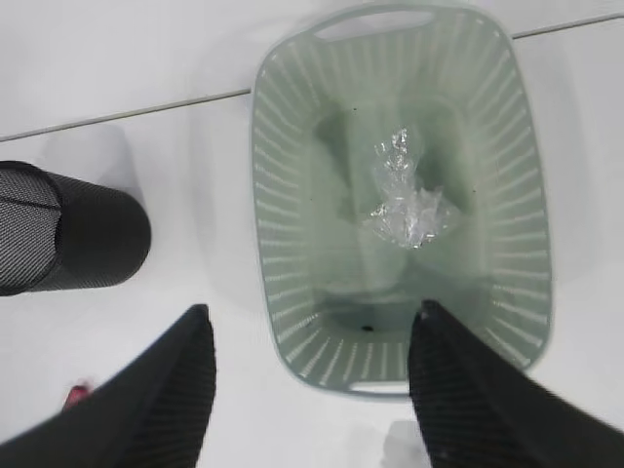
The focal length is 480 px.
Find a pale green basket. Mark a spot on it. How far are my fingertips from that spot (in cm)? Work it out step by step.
Where the fingertips would meet: at (309, 316), depth ≈ 12.1 cm
Pale green basket: at (375, 70), depth ≈ 32.5 cm
Forward = object depth - fingertip depth = 32.5 - 12.1 = 20.4 cm
Right of the fingertips ≈ 4.3 cm
Down from the fingertips ≈ -12.4 cm
Distance = sqrt(forward^2 + right^2 + down^2) = sqrt(20.4^2 + 4.3^2 + (-12.4)^2) = 24.3 cm
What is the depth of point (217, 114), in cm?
37.9
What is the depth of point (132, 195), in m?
0.386
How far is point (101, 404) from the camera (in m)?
0.076
